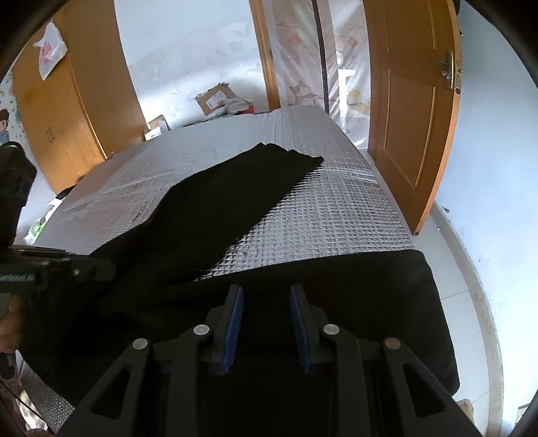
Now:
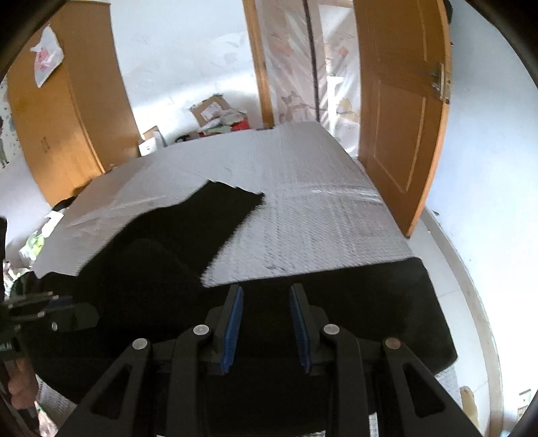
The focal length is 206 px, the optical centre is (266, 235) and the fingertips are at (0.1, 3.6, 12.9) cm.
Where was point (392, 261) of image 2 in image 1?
[393, 250]
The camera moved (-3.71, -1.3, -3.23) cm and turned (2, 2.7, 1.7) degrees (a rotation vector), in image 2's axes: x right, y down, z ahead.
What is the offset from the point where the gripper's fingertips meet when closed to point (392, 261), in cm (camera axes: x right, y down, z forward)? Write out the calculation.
In image 1: (393, 250)
Lens distortion: too large to triangulate
Depth ≈ 18.1 cm
Right of the camera ≈ 12.8 cm
Down from the camera ≈ 2.6 cm
From the fingertips = (right, down, depth) - fingertips = (12.8, 2.6, 18.1) - (0.1, 3.6, 12.9) = (12.7, -1.0, 5.2) cm
Would the fingertips close on that exact spot? no
